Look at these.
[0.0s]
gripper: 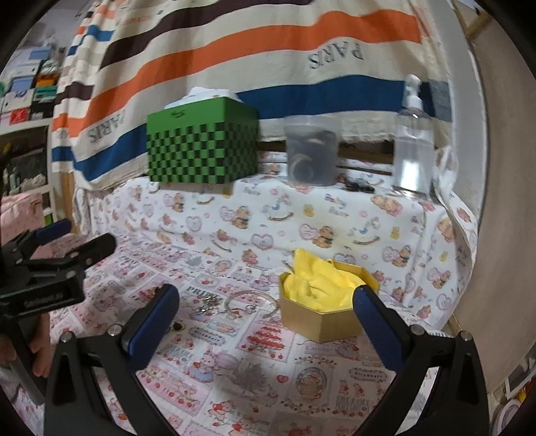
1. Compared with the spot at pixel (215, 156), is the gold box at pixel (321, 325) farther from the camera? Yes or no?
No
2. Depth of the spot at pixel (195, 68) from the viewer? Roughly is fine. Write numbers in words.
Three hundred thirty-five millimetres
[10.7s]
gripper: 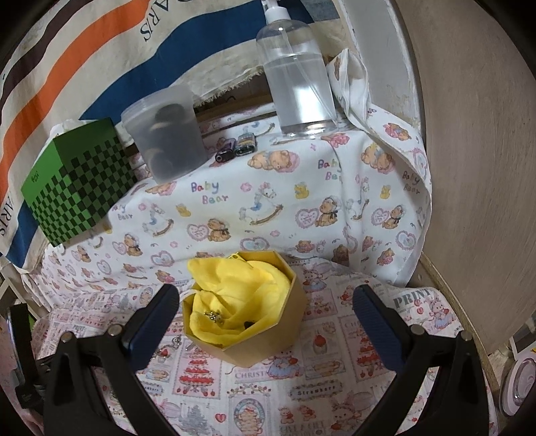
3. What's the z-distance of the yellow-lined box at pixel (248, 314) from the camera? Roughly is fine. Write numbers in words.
One hundred ninety-one millimetres
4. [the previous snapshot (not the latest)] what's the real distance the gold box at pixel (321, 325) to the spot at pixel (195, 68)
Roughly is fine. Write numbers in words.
Five hundred seventeen millimetres
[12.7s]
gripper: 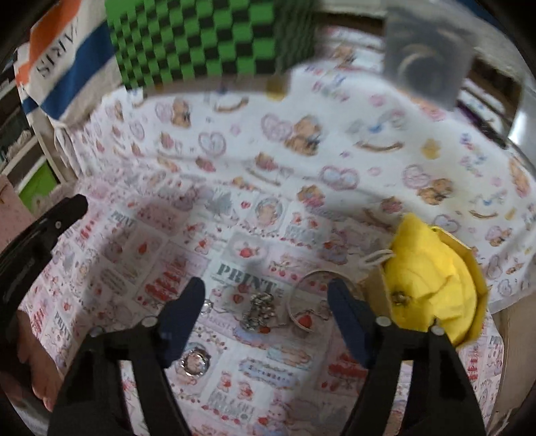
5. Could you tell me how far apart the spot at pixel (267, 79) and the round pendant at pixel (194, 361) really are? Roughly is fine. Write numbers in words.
Two hundred twenty-six millimetres
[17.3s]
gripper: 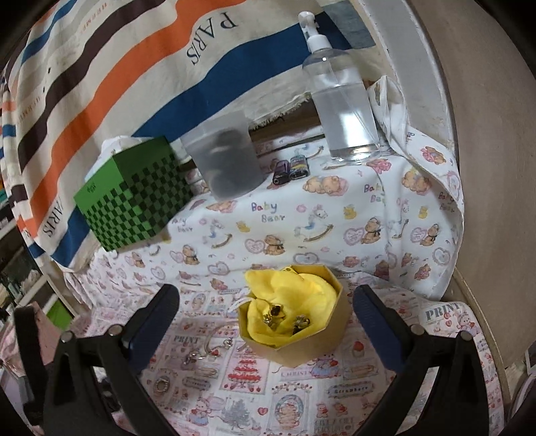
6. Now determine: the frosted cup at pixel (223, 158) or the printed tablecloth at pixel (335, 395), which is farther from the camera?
The frosted cup
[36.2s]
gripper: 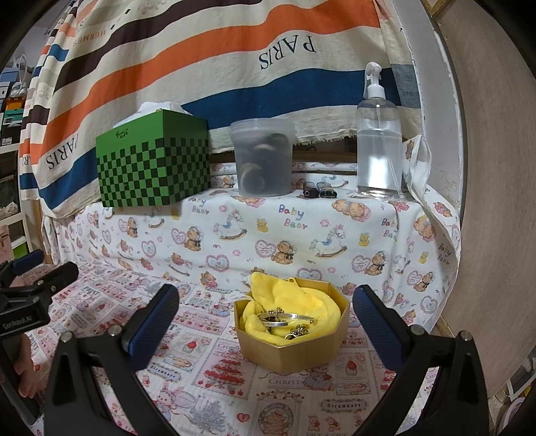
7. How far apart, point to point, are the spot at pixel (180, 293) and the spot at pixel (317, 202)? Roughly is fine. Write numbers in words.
Two hundred forty-three millimetres
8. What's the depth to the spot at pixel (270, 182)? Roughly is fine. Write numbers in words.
Two hundred sixty-nine millimetres
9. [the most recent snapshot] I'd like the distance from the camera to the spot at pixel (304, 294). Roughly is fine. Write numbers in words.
Two hundred forty-one millimetres
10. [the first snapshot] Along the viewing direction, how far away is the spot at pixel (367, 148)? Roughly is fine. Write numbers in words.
Three hundred ninety-one millimetres
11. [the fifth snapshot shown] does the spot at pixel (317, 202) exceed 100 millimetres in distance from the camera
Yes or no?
Yes
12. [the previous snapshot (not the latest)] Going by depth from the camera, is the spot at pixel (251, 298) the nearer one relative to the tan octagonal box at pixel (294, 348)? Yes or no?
No
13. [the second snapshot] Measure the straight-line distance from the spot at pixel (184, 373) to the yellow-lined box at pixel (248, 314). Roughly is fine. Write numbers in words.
Ninety-eight millimetres
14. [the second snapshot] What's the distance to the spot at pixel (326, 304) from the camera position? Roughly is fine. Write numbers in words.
Two hundred three millimetres
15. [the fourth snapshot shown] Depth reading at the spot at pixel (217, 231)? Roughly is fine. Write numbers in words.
Two hundred seventy-four millimetres
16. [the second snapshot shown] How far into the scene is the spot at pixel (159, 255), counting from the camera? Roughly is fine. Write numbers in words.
Two hundred fifty-three millimetres
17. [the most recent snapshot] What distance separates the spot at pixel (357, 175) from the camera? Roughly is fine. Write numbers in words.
Two hundred sixty-nine millimetres
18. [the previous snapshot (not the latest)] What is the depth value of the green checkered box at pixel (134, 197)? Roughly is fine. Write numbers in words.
Two hundred thirty-five millimetres
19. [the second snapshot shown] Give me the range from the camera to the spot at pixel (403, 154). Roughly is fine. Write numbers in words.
One hundred fifty-eight millimetres
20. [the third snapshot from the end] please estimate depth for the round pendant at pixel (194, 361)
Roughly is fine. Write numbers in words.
One hundred twenty-nine millimetres
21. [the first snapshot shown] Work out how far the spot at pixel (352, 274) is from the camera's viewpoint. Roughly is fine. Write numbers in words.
Two hundred fifty-nine millimetres
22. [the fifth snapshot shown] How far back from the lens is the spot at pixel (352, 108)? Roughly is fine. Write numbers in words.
Two hundred sixty-two millimetres
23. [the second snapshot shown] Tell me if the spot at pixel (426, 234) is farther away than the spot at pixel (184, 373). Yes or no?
Yes
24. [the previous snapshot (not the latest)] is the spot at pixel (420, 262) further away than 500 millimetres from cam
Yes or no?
No
